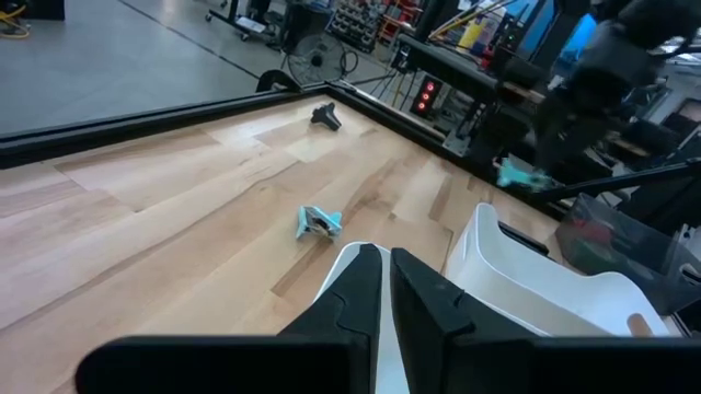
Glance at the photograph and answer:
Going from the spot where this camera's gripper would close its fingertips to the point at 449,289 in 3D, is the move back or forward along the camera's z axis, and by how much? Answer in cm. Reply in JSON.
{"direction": "back", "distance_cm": 3.3}

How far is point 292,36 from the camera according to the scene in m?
3.308

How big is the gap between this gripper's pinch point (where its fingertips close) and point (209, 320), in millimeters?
187

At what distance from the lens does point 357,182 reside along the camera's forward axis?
0.482 m

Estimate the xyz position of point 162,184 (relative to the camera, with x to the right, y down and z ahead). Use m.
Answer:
(-0.180, -0.015, 0.332)

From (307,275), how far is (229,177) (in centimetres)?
14.4

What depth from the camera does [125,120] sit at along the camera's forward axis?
375mm

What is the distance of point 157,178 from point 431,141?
21.23 inches

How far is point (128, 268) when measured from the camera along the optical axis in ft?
0.831

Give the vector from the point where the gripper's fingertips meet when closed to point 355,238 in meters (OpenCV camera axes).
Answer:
(-0.008, 0.021, 0.271)

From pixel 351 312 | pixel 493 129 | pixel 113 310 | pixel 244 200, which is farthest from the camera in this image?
pixel 493 129

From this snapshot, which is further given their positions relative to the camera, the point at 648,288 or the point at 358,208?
the point at 648,288

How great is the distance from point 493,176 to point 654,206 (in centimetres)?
36.0

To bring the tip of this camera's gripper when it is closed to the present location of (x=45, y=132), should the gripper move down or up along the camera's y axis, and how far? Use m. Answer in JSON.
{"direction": "up", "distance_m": 0.080}

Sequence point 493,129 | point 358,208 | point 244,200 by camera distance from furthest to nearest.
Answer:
point 493,129
point 358,208
point 244,200

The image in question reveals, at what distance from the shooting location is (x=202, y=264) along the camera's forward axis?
0.279m

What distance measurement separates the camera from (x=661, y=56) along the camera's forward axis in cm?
33.2

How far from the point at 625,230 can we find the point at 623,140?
0.332 meters

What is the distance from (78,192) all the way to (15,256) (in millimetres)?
73

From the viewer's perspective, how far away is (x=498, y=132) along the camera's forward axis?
68.3cm

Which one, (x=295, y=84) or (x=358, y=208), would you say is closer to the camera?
(x=358, y=208)

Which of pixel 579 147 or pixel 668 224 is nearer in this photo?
pixel 579 147

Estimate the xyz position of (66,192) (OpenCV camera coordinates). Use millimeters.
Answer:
(-233, -7, 284)

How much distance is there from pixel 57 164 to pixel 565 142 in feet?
1.620

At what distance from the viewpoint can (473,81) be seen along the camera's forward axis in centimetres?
64.0

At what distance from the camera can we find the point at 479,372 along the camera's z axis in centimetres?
4.7

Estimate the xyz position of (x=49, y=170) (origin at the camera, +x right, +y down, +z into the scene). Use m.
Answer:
(-0.256, -0.026, 0.295)
